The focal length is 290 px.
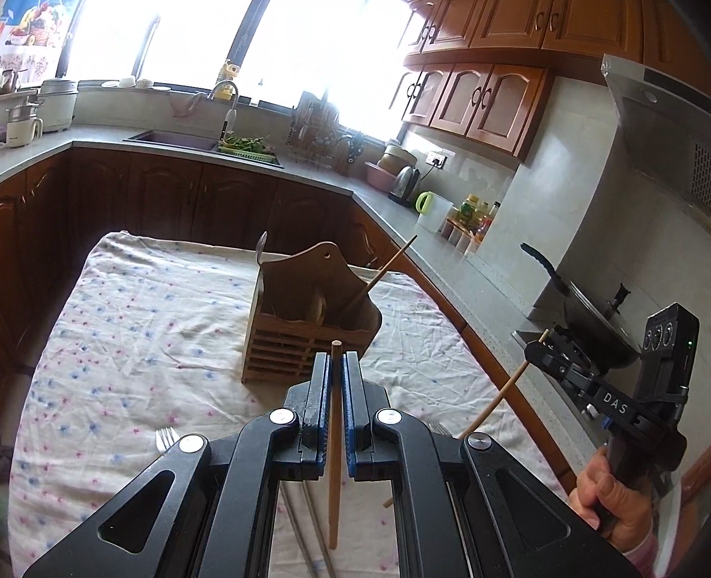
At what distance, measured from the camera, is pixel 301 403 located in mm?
85

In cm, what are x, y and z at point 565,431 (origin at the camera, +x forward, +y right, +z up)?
(41.5, 41.8, -27.6)

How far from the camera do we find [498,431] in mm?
436

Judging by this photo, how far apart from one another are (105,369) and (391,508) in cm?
38.1

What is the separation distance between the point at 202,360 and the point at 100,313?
18.1cm

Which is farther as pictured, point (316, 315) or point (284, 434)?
point (316, 315)

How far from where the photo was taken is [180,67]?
1213mm

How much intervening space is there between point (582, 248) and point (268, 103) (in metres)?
1.79

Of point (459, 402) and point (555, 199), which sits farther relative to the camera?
point (555, 199)

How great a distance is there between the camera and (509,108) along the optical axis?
34.90 inches

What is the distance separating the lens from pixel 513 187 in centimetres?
94.4

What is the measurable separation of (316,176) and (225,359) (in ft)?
3.99

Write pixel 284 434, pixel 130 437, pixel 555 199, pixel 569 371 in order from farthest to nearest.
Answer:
pixel 555 199
pixel 130 437
pixel 569 371
pixel 284 434

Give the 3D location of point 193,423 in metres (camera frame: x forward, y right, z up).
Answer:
(0.263, -0.176, -0.150)

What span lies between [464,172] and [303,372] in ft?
4.94

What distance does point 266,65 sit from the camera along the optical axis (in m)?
1.42

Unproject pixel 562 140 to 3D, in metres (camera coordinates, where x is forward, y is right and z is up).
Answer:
(0.730, 0.730, 0.504)

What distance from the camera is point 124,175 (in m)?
0.92

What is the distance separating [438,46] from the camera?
3.544 feet

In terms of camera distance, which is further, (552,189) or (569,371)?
(552,189)

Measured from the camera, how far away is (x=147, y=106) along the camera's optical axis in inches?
44.84

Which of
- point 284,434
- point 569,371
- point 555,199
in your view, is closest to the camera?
point 284,434

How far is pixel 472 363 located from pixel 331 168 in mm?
1445
